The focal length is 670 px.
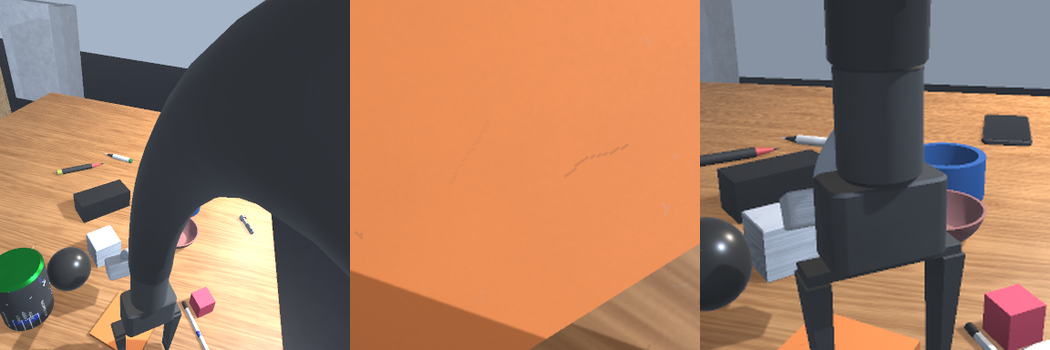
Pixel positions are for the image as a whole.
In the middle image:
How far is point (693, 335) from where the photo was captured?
0.12m

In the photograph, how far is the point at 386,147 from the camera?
8.7 centimetres

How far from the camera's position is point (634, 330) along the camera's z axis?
114mm

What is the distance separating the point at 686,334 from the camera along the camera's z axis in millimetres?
115

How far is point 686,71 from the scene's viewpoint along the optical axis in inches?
3.36
